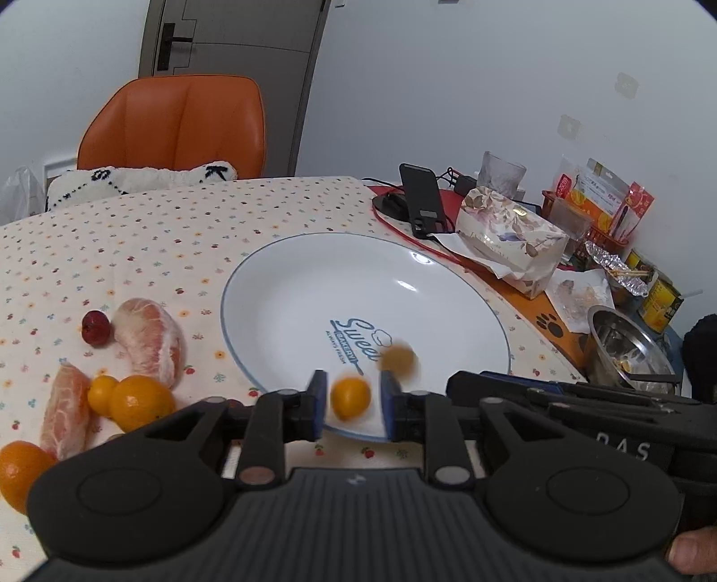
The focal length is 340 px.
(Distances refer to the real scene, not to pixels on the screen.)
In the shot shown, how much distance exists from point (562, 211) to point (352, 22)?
1313mm

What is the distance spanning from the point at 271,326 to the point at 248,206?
0.231 m

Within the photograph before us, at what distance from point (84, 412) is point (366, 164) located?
1319mm

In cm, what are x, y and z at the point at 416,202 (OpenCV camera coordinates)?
(8.4, -13.2, 43.9)

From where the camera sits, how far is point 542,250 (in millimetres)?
337

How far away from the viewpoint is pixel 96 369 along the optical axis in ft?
0.567

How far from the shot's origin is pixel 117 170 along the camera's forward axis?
0.537 m

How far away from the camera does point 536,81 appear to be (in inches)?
24.97

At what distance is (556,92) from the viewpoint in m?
0.602

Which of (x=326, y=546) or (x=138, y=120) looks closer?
(x=326, y=546)

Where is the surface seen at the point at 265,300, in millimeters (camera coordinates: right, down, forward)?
(-67, 1, 241)

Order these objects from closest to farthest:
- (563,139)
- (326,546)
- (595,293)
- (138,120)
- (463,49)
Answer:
(326,546), (595,293), (138,120), (563,139), (463,49)

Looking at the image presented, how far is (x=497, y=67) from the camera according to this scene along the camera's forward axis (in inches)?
27.97

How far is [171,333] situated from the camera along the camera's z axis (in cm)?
19.7

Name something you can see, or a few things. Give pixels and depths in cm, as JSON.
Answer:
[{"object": "smooth orange leather-look chair", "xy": [179, 120], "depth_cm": 61.5}, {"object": "glossy white glazed plate", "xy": [313, 286], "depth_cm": 27.7}, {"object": "shiny metal bowl", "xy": [628, 344], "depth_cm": 30.1}]

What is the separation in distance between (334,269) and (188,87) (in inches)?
26.57

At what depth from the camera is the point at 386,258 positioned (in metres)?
0.305

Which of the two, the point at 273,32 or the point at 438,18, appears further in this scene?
the point at 273,32
